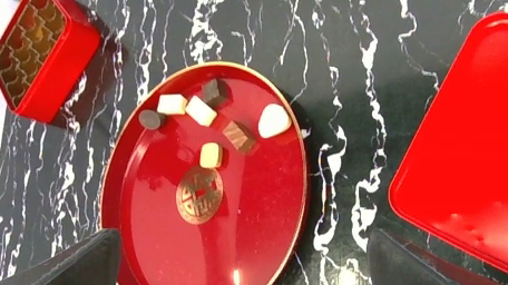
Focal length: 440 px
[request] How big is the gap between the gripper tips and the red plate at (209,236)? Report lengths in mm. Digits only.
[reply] 344
